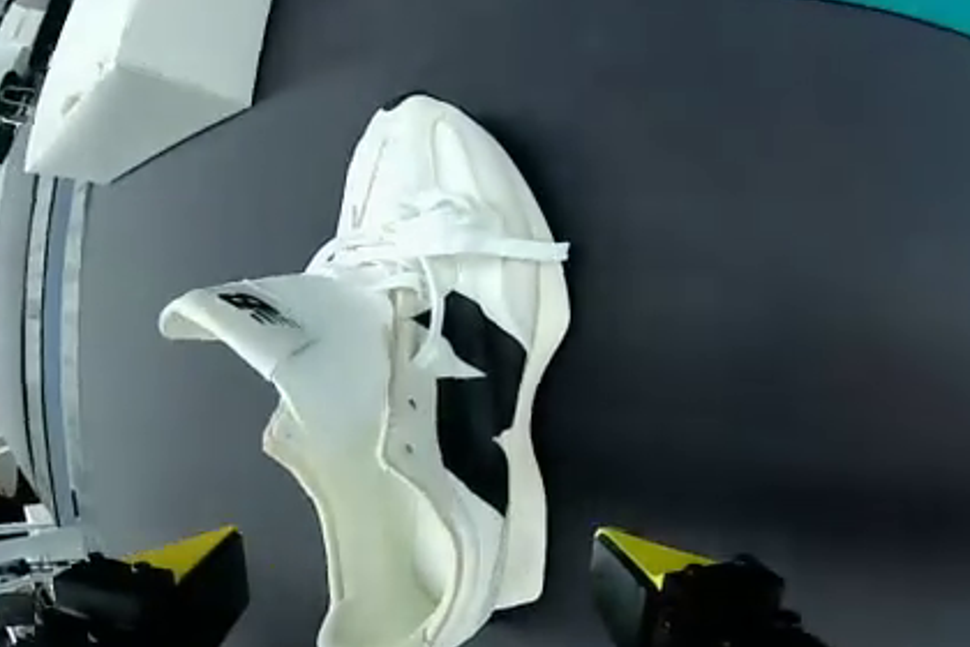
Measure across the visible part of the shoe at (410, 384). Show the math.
Real size ≈ 15.1 cm
Opposite edges: (269, 454), (570, 306)
Size in the image = √((570 − 269)² + (454 − 306)²) = 335 px
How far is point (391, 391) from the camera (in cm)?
17.4
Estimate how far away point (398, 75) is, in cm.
28.7
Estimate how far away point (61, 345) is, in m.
0.735
